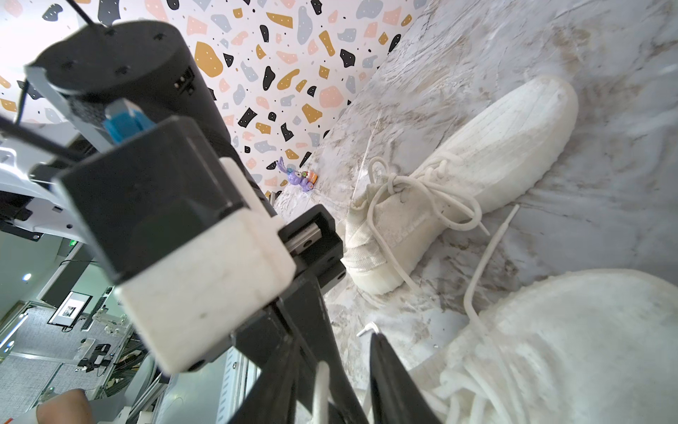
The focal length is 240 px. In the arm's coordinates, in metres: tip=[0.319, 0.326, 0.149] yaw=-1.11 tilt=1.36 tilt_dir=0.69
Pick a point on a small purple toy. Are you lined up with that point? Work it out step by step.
Small purple toy: at (297, 177)
Where the gripper would land, going straight down: (440, 384)
Offset right in the image: about -0.207 m
Offset up in the image: about 0.376 m
Image right, in the arm's axes = (cos(yaw), sin(yaw)) = (cos(-1.11), sin(-1.11)) = (0.445, -0.896)
Image up, in the arm's axes = (-sin(yaw), cos(yaw)) = (0.896, 0.445)
Move = offset right * image right + offset up * image up = -0.207 * (0.445, -0.896) + 0.376 * (0.896, 0.445) = (0.245, 0.353) m
Target = tip + move = (0.319, 0.326) + (0.245, 0.353) = (0.564, 0.679) m
Distance to move = sqrt(0.245^2 + 0.353^2) = 0.430 m
Lined up (within 0.02 m)? 0.430 >= 0.02, so no
